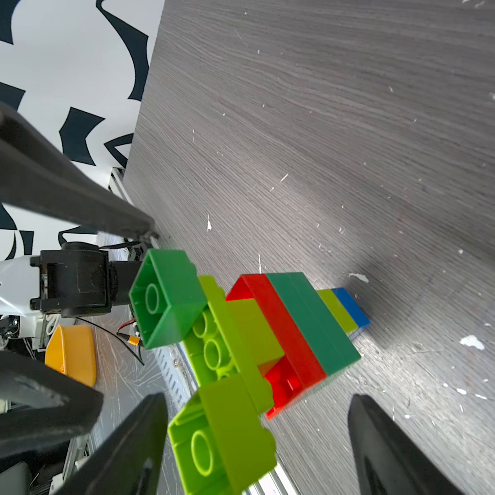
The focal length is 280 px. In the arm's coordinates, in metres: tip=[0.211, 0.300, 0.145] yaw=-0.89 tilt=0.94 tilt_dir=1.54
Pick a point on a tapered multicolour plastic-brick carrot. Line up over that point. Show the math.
Tapered multicolour plastic-brick carrot: at (301, 325)
Where the gripper would land: (405, 344)
Error right in the picture ≈ -0.025 m
Error up in the picture ≈ 0.017 m
Picture right, in the arm's axes = (cos(yaw), sin(yaw)) = (cos(-0.89), sin(-0.89)) = (0.629, -0.777)
Picture up, in the arm's axes = (-sin(yaw), cos(yaw)) = (0.777, 0.629)
Move = error right · picture right + error up · picture up = -0.025 · (0.629, -0.777) + 0.017 · (0.777, 0.629) = (-0.003, 0.030) m
Target = tip + move = (0.211, 0.300) + (-0.003, 0.030) = (0.208, 0.330) m
Length of the move = √((-0.003)² + 0.030²) = 0.030 m
Lined up before moving (within 0.02 m)? 0.030 ≥ 0.02, so no
